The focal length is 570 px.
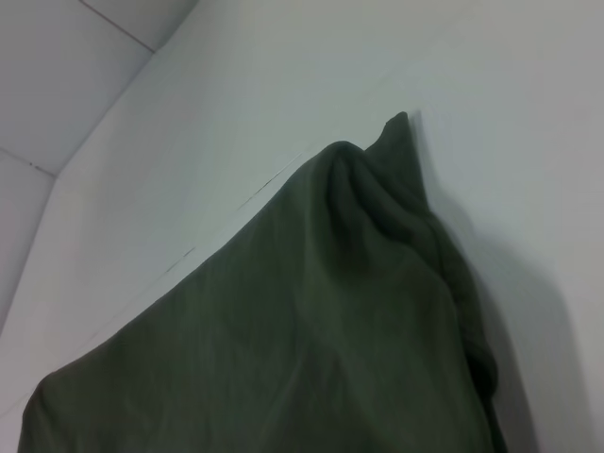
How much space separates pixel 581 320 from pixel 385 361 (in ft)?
0.266

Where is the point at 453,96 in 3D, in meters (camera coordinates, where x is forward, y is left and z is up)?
(0.337, -0.086, 0.078)

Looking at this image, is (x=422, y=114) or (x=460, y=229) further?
(x=422, y=114)

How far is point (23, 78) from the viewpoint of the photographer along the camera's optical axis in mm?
1043

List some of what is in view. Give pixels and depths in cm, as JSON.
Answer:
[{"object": "cloth", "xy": [377, 189], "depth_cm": 31.4}]

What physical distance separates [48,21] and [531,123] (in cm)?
91.6

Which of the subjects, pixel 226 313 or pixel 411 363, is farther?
pixel 226 313

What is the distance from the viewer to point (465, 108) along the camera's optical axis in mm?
325

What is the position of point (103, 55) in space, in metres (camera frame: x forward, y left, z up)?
(1.017, 0.360, 0.308)

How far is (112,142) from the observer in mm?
978

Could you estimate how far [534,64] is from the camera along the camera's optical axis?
0.982ft

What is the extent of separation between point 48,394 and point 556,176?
1.799 ft

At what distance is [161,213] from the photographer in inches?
24.97

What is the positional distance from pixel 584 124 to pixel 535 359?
0.109 m

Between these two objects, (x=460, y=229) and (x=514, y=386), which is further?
(x=460, y=229)

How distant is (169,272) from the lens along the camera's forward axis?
54.3 centimetres

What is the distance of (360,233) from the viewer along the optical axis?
0.297 m

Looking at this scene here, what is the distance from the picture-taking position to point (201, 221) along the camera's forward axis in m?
0.540
